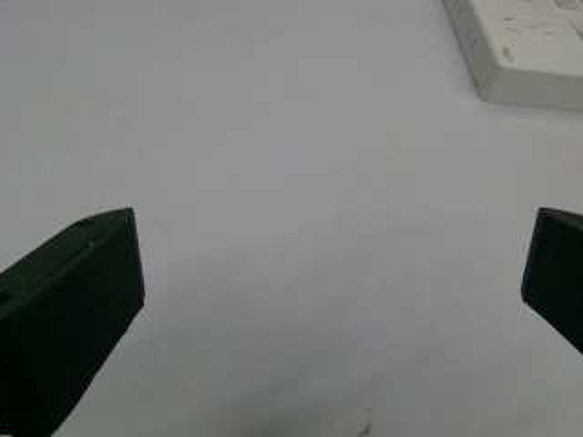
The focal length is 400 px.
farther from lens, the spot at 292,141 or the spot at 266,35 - the spot at 266,35
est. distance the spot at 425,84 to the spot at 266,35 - 11 cm
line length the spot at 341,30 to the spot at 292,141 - 12 cm
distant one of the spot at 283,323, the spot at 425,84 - the spot at 425,84
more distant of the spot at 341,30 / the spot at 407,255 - the spot at 341,30
